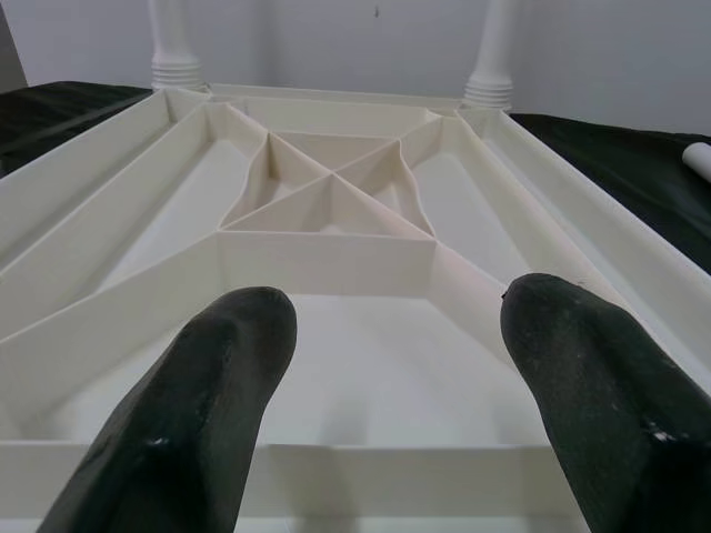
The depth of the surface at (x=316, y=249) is 19.7 centimetres.
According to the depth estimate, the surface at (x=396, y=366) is 17.1 centimetres from the camera.
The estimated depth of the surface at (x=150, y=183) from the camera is 29.1 centimetres.
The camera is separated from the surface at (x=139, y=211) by 27.4 centimetres.
